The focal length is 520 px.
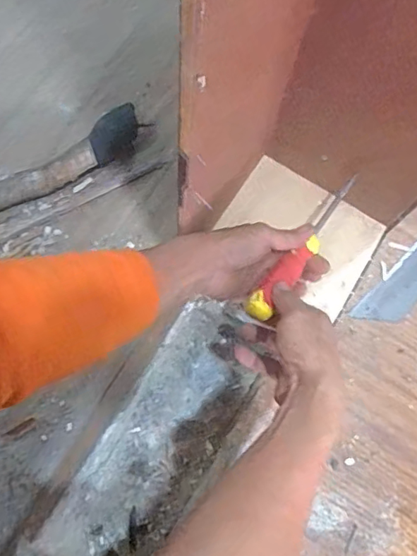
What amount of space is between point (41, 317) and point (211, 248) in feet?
0.602

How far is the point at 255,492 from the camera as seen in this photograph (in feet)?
1.203

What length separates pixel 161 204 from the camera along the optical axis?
719mm

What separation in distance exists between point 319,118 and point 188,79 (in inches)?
11.78

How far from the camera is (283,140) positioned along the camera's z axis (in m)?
0.604

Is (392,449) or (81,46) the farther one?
(81,46)

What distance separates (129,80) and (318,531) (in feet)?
2.035

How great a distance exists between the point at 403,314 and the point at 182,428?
31.2 centimetres

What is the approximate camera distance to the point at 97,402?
2.051ft

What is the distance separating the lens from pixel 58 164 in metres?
0.655

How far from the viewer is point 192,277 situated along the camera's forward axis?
1.618ft

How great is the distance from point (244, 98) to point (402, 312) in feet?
1.293

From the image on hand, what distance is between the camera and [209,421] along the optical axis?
2.207ft

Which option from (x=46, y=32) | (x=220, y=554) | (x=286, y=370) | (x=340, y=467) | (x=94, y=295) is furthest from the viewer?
(x=46, y=32)

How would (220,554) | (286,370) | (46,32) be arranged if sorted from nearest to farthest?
(220,554), (286,370), (46,32)

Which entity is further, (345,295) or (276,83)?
(345,295)

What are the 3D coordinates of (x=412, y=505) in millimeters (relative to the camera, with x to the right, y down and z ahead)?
(228, 251, 614)

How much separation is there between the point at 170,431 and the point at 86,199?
0.317 metres

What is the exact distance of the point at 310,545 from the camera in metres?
0.600

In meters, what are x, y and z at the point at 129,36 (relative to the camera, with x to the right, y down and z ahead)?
(-0.122, -0.374, 0.766)

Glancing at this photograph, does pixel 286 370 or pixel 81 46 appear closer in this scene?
pixel 286 370

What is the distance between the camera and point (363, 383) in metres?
0.646

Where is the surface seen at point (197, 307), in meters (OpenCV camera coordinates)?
(-0.015, 0.035, 0.677)
